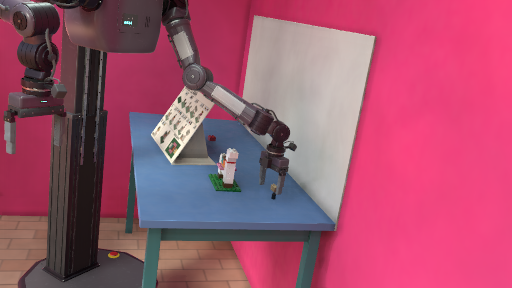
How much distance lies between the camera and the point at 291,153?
80.88 inches

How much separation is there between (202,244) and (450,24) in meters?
2.075

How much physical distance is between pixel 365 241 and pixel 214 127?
1.383 m

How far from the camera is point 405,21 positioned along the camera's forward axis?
133.2 cm

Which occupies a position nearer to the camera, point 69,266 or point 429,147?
point 429,147

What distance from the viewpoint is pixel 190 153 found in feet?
6.756

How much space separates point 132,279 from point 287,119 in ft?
3.041

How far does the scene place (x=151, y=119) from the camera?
2624mm

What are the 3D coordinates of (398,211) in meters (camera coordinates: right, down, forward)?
(0.383, 0.182, 1.303)

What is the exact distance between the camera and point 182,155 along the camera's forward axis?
6.718 feet

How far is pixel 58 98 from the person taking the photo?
1.118m

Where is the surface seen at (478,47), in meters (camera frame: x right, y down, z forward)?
(0.486, -0.211, 1.059)

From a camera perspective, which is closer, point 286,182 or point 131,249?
point 286,182

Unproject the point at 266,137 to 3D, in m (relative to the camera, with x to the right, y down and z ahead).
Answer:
(0.052, -0.032, 2.390)

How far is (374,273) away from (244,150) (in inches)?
41.49

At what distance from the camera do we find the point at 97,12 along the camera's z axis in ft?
4.819

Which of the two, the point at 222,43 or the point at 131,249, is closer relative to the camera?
the point at 131,249

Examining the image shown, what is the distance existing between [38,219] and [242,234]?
178.4 cm

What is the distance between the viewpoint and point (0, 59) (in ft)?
8.531

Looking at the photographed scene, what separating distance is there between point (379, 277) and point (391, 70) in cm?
58.8

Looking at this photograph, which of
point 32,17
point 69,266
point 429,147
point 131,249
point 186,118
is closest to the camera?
point 32,17

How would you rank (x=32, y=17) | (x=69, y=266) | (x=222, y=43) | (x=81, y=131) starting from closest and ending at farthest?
1. (x=32, y=17)
2. (x=81, y=131)
3. (x=69, y=266)
4. (x=222, y=43)

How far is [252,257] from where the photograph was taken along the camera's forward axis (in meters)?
2.509
